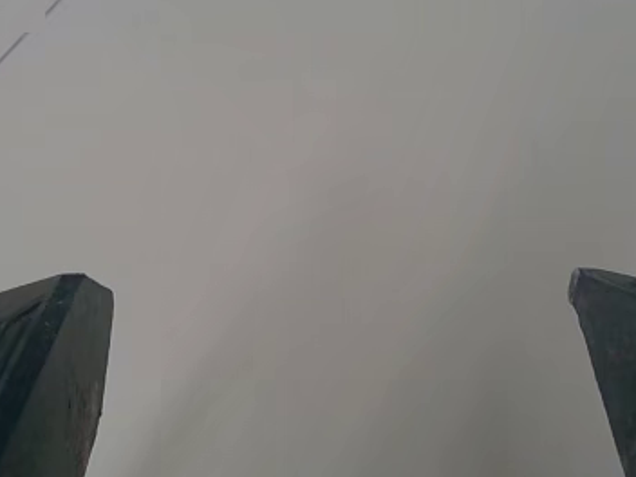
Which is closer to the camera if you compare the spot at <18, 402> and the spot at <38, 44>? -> the spot at <18, 402>
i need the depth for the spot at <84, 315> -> roughly 83 mm
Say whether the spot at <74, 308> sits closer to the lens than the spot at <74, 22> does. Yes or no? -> yes
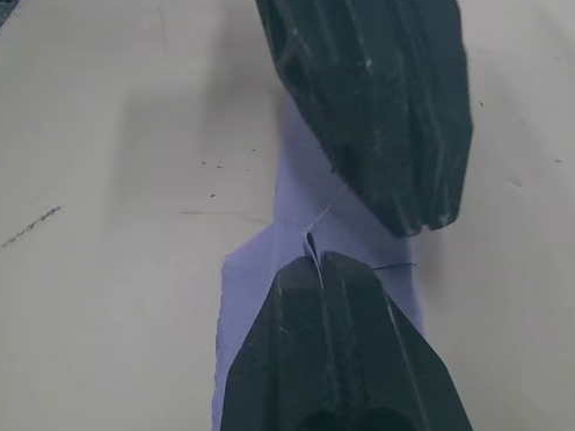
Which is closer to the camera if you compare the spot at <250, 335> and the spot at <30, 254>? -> the spot at <250, 335>
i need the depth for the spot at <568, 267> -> roughly 113 mm
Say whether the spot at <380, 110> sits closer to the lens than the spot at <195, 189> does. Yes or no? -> yes
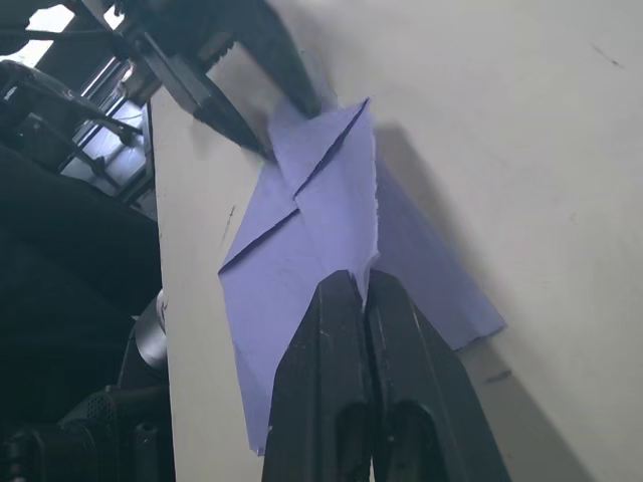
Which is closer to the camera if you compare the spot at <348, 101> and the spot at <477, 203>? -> the spot at <477, 203>
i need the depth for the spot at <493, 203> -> roughly 105 mm
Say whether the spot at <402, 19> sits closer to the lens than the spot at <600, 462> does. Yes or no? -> no
